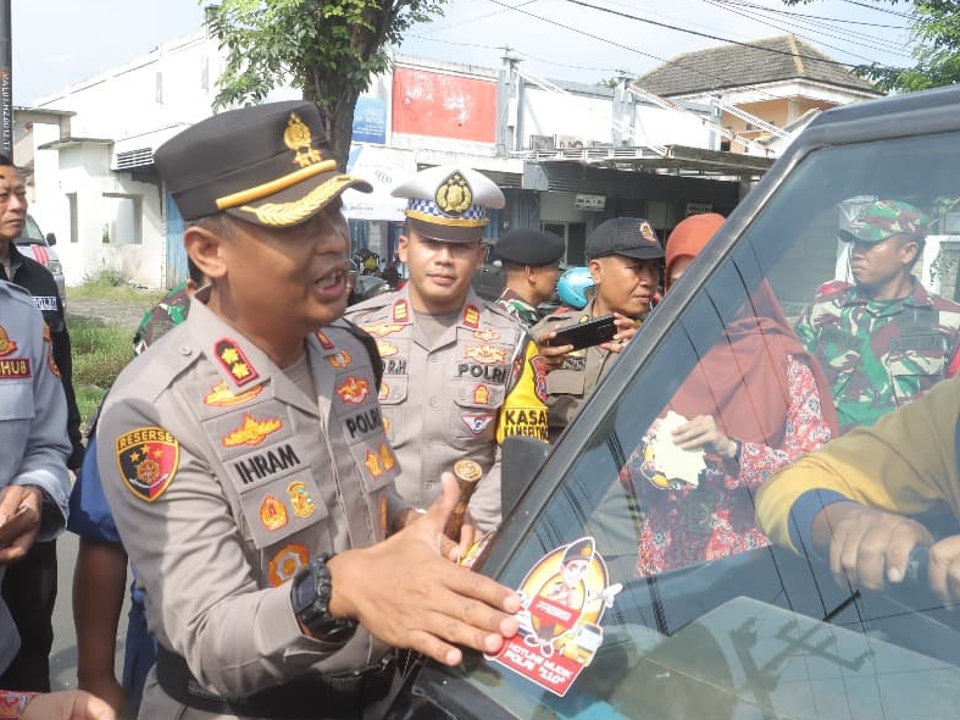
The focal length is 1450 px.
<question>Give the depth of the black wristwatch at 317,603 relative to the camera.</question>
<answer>5.2 ft</answer>
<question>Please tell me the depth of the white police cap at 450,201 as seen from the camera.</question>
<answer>10.6 ft</answer>
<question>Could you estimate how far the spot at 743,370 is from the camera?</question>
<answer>5.3 ft</answer>
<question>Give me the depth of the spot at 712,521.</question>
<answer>5.3 ft</answer>
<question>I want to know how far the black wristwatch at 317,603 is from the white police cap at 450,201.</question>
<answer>5.9 ft</answer>
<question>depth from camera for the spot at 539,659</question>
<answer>4.9 ft</answer>
